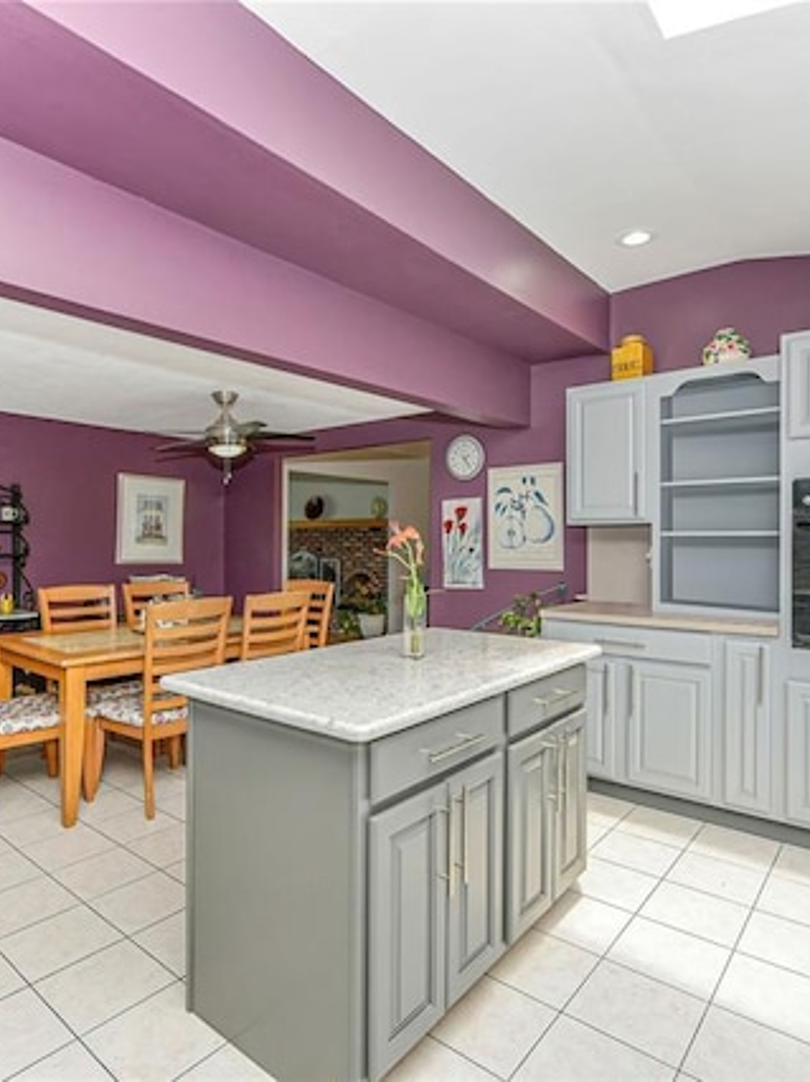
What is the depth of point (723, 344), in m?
3.156
